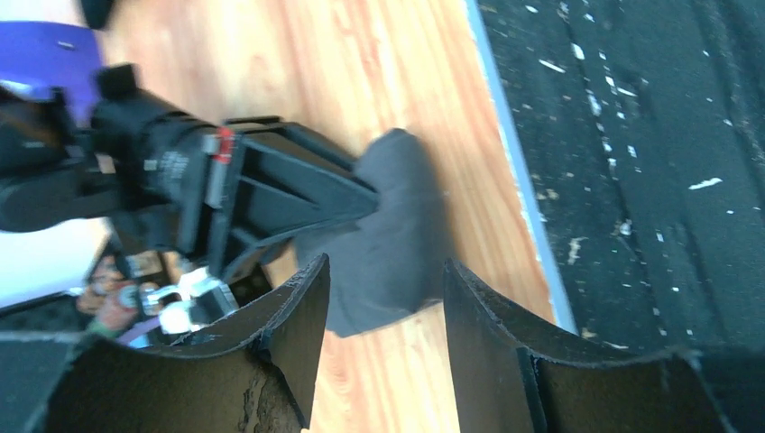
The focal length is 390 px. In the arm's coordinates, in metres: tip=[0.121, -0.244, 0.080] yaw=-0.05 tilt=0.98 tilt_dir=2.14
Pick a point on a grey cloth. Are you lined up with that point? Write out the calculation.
Grey cloth: at (389, 250)
Spot straight below the gripper: (474, 240)
Error right in the picture ≈ -0.029 m
Error up in the picture ≈ -0.003 m
Picture right, in the arm's axes = (cos(yaw), sin(yaw)) = (cos(-0.05), sin(-0.05)) = (0.999, -0.050)
Picture up, in the arm's axes = (-sin(yaw), cos(yaw)) = (0.050, 0.999)
Move = error right × picture right + error up × picture up = -0.029 × (0.999, -0.050) + (-0.003) × (0.050, 0.999) = (-0.029, -0.002) m
New position = tip + move = (0.121, -0.244) + (-0.029, -0.002) = (0.092, -0.246) m
Length of the move = √((-0.029)² + (-0.002)²) = 0.029 m
Lined up (within 0.02 m)? 0.029 ≥ 0.02, so no
